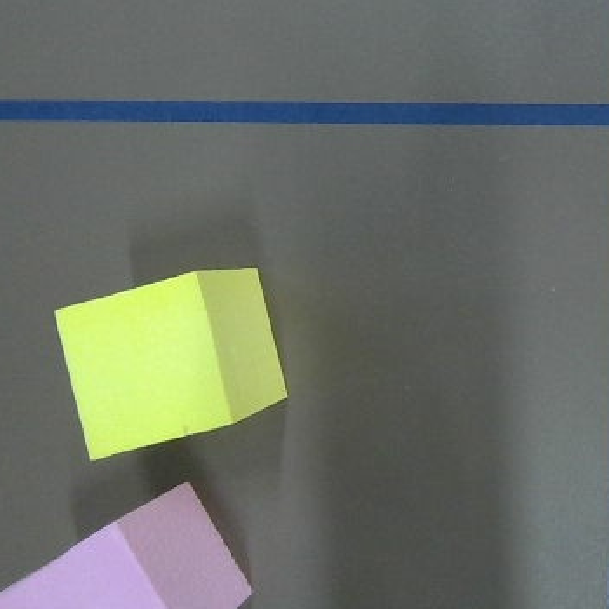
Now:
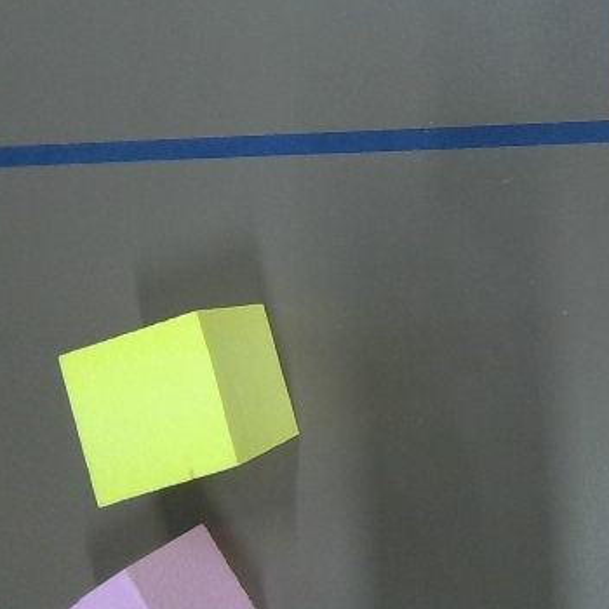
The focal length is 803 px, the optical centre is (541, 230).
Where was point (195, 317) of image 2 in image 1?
[194, 277]
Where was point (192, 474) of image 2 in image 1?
[186, 430]
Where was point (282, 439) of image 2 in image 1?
[273, 400]
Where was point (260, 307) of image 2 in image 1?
[253, 270]
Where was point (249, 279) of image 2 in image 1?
[244, 243]
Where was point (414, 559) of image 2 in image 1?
[397, 522]
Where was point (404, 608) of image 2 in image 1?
[385, 569]
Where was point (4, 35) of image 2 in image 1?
out of view
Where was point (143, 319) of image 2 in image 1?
[138, 277]
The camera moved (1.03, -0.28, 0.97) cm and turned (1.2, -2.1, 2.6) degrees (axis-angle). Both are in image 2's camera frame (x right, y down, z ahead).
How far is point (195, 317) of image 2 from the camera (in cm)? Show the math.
Match in image 1: (194, 277)
Lens distortion: small
With the camera's turn undone = (194, 277) rotated by (-1.2, 2.1, -2.6) degrees = (231, 308)
Disparity in x = 231 - 195 = 36 px
Pixels from centre = 231 - 541 = -310 px
Depth = (focal length · move right - pixels from centre · move ahead) / disparity = (803 · 1.03 - (-310) · 0.97) / 36 = (827.09 - (-300.7)) / 36 = 1127.79 / 36 = 31.3 cm
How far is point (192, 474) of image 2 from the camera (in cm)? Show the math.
Match in image 1: (186, 430)
Lens distortion: small
With the camera's turn undone = (186, 430) rotated by (-1.2, 2.1, -2.6) degrees = (228, 460)
Disparity in x = 228 - 192 = 36 px
Pixels from centre = 228 - 541 = -313 px
Depth = (focal length · move right - pixels from centre · move ahead) / disparity = (803 · 1.03 - (-313) · 0.97) / 36 = (827.09 - (-303.61)) / 36 = 1130.7 / 36 = 31.4 cm
